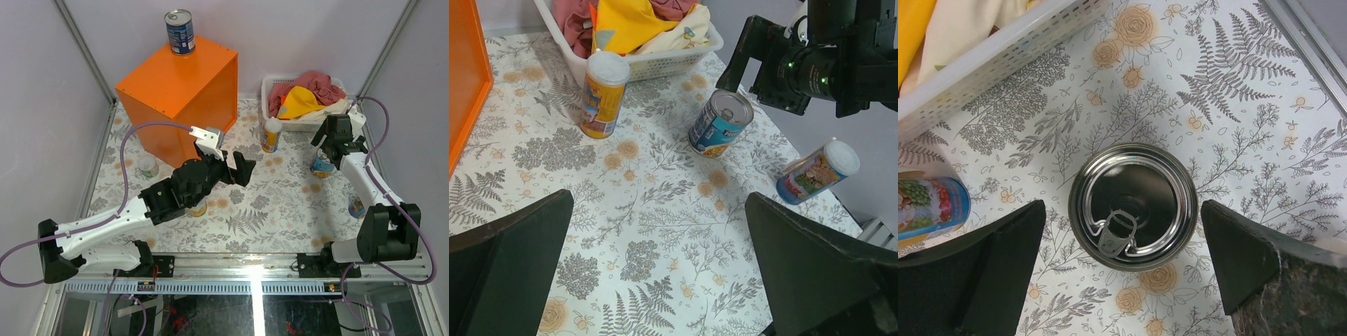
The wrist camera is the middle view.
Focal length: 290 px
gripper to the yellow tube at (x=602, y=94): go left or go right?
Left.
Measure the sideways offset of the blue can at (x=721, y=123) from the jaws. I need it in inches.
4.1 inches to the right.
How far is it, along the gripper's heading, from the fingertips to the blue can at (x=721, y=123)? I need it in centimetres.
28.9 centimetres.
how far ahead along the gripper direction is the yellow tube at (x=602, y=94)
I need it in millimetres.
270 millimetres.
